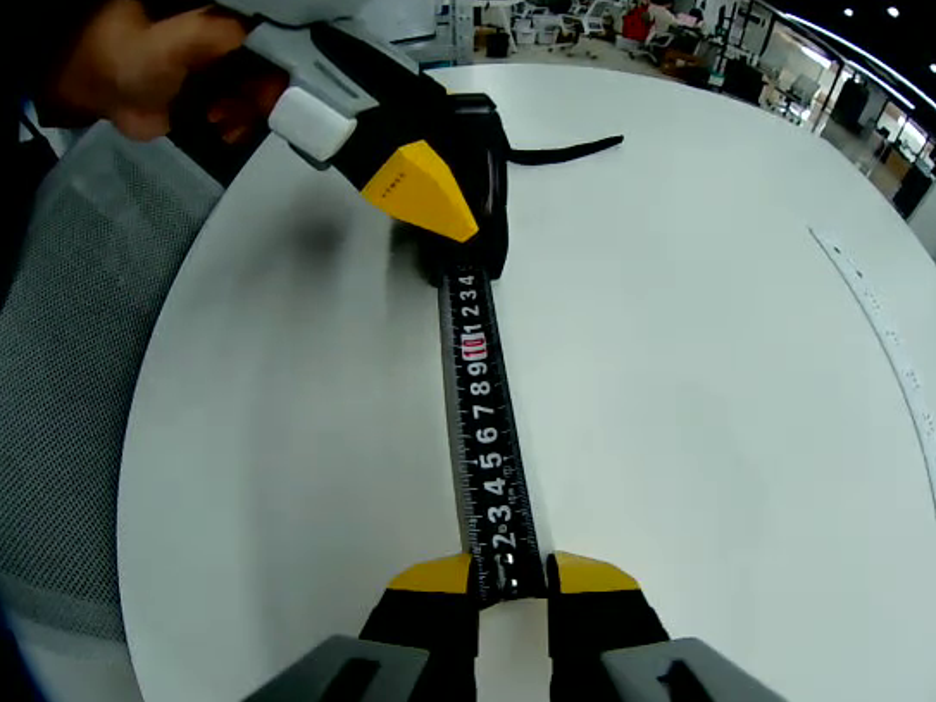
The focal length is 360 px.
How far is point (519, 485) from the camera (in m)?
0.119
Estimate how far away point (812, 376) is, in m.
0.169
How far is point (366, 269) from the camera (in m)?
0.187
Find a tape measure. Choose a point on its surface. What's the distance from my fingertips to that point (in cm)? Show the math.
Where the fingertips would meet: at (528, 548), depth ≈ 12.5 cm
Tape measure: at (493, 495), depth ≈ 11.7 cm
Ahead = object depth − fingertip depth = 11.7 − 12.5 = -0.8 cm
Right of the fingertips ≈ -1.2 cm
Down from the fingertips ≈ -2.4 cm
Total distance = √(ahead² + right² + down²) = √((-0.8)² + (-1.2)² + (-2.4)²) = 2.8 cm
